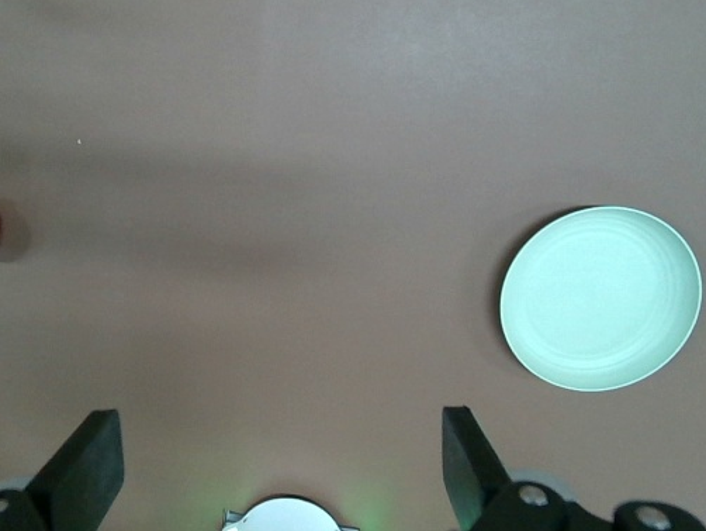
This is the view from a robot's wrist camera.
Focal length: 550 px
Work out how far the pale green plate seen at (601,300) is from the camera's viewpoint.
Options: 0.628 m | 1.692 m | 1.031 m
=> 0.628 m
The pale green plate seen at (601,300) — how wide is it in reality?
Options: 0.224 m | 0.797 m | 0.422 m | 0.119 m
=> 0.224 m
